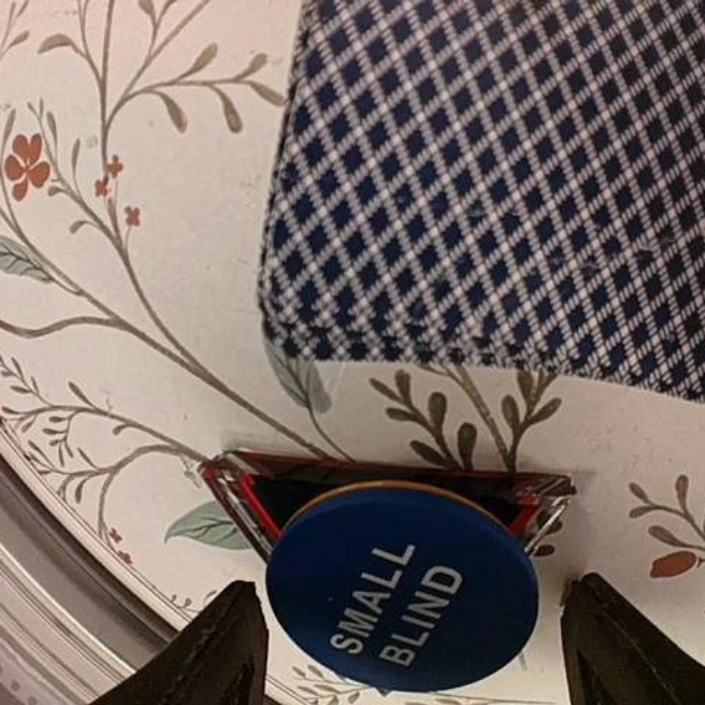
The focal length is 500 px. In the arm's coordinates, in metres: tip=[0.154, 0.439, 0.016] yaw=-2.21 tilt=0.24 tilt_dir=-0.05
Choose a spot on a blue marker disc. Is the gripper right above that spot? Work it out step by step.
Blue marker disc: at (403, 588)
Spot straight below the gripper: (414, 606)
Gap right in the picture ≈ 0.000 m
Gap up in the picture ≈ 0.014 m
Picture right, in the arm's axes = (cos(yaw), sin(yaw)) = (cos(-2.21), sin(-2.21)) = (-0.597, -0.803)
Picture up, in the arm's axes = (-sin(yaw), cos(yaw)) = (0.803, -0.597)
Move = gap right · picture right + gap up · picture up = 0.000 · (-0.597, -0.803) + 0.014 · (0.803, -0.597) = (0.011, -0.008) m
New position = tip + move = (0.154, 0.439) + (0.011, -0.008) = (0.165, 0.431) m
Length of the move = √(0.011² + (-0.008)²) = 0.014 m
Lined up (within 0.02 m)? 0.014 < 0.02, so yes
